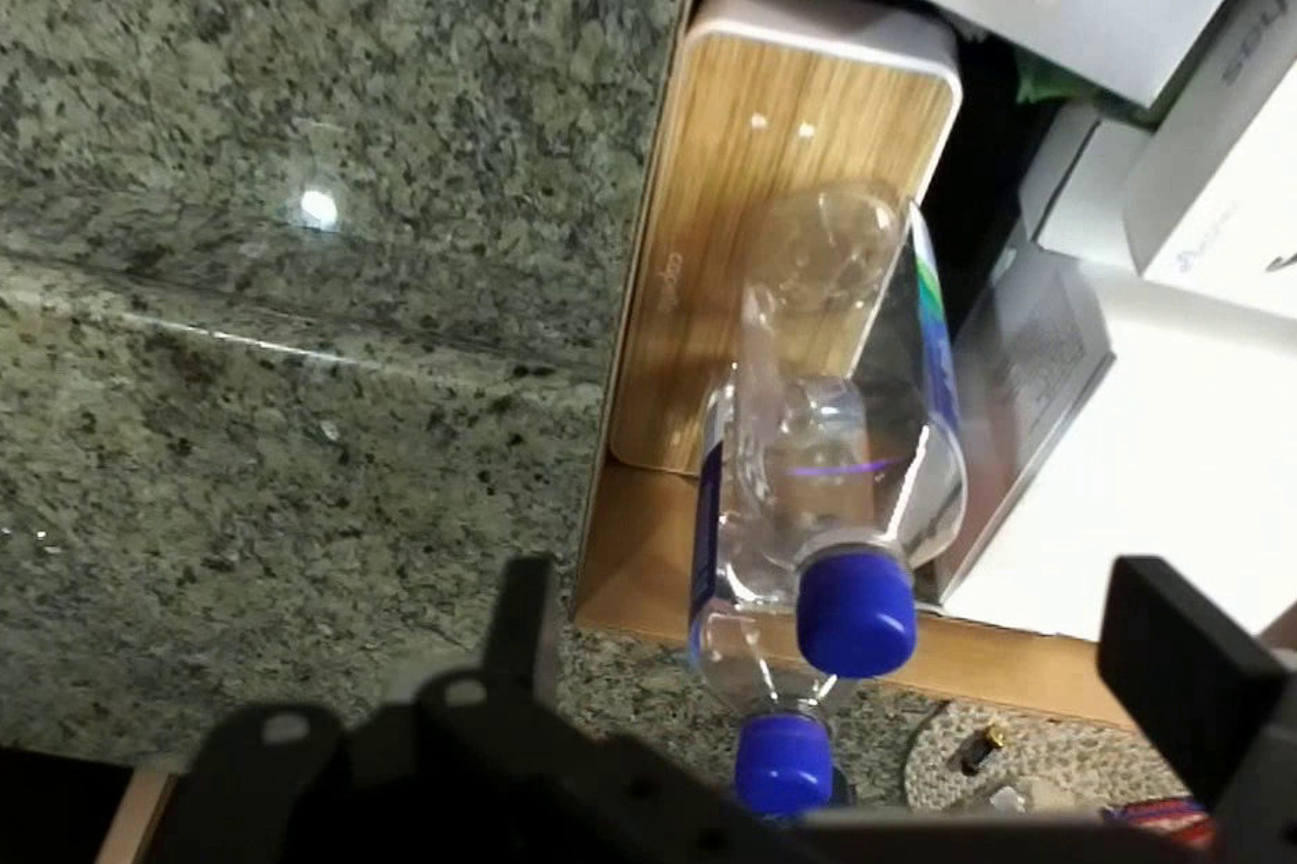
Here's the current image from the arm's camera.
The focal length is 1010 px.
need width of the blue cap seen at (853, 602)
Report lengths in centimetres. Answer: A gripper closing on the blue cap seen at (853, 602) needs an opening of about 3.1cm.
